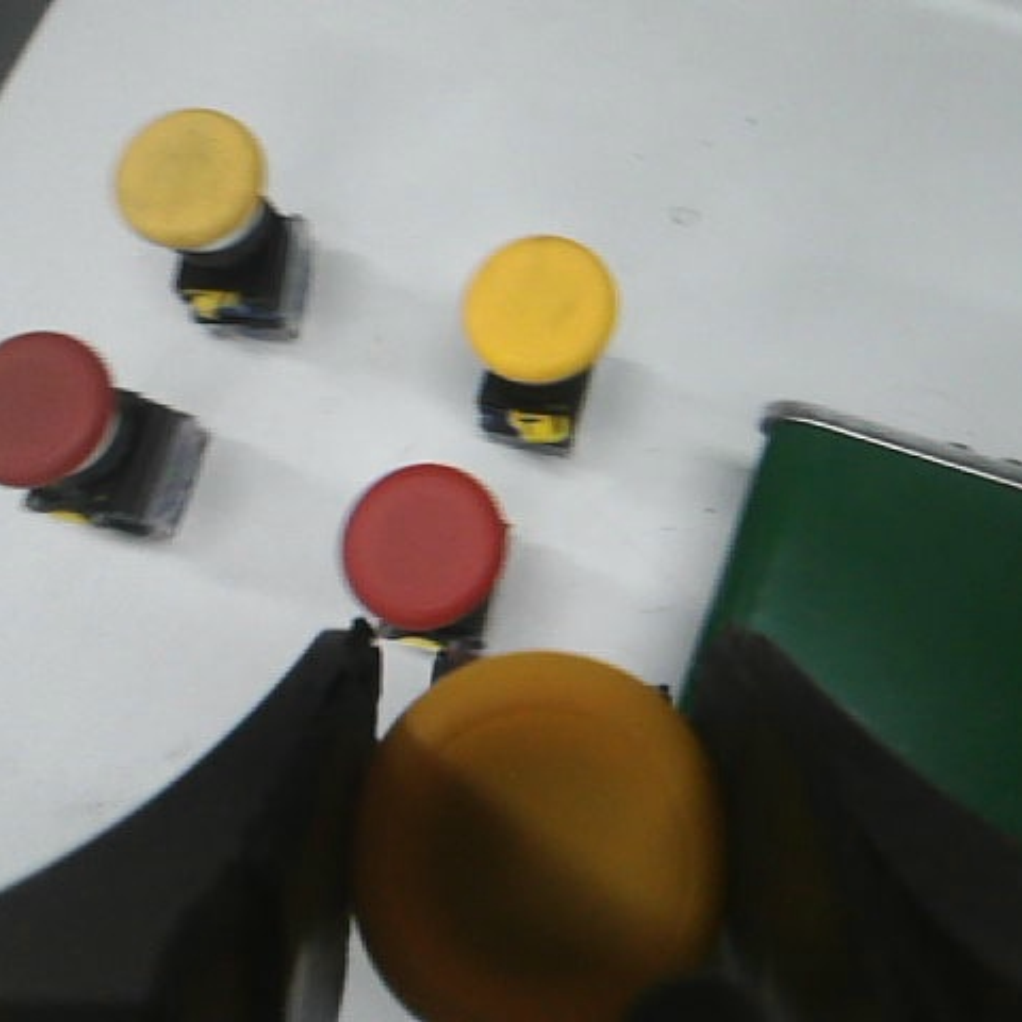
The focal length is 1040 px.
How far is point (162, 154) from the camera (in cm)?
26.4
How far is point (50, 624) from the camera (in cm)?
30.9
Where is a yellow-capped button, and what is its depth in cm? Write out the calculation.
Pixel: (544, 297)
Opposite edges: (465, 309), (616, 309)
Size in pixels = 616 - 465 = 151 px
Real size ≈ 3.7 cm
Depth = focal length · real size / size in pixels = 1040 · 3.7 / 151 = 25.5 cm
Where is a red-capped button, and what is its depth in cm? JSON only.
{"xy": [37, 399], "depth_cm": 24.8}
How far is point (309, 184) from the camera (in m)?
0.345
